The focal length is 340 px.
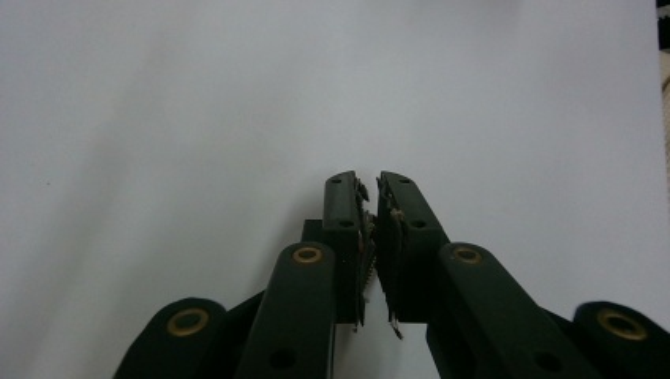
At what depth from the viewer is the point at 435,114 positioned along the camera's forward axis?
5.27 inches

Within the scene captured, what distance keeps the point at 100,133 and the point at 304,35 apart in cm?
8.2

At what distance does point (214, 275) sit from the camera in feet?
0.345

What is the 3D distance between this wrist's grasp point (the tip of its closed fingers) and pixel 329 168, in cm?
2.1

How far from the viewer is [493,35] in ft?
0.493

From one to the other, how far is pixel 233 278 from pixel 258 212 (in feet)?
0.073

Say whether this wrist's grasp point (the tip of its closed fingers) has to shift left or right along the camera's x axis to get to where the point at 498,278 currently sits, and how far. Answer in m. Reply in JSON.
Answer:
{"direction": "right", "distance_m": 0.021}

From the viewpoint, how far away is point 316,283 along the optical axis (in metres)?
0.063

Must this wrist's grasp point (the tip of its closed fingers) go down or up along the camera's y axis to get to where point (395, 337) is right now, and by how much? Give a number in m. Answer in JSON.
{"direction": "down", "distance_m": 0.039}

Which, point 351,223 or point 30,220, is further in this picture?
point 30,220

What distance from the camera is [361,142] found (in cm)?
12.6

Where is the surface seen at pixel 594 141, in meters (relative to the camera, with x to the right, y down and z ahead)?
(0.108, -0.020, 0.141)

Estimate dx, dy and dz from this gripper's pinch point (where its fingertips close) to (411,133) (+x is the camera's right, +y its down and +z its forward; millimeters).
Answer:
(19, -29, 16)

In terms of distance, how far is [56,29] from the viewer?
122 millimetres

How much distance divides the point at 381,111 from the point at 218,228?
0.073m

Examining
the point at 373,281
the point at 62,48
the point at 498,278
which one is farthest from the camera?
the point at 62,48

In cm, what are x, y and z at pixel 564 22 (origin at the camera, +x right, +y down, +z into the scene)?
(10.7, -7.8, 15.9)

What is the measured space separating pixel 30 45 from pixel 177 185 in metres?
0.074

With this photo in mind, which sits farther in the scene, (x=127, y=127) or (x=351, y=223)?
(x=127, y=127)

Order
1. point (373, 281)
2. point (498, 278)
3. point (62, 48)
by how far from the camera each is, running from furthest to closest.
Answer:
point (62, 48), point (373, 281), point (498, 278)

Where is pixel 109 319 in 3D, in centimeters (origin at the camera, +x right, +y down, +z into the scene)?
(-6.5, 3.7, 9.8)

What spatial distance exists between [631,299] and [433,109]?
0.099 m

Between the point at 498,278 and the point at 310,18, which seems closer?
the point at 498,278

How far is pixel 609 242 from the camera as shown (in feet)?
0.420

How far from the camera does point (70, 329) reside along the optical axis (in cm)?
9.6

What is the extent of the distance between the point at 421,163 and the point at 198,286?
8.6 centimetres

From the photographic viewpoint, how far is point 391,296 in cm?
8.3
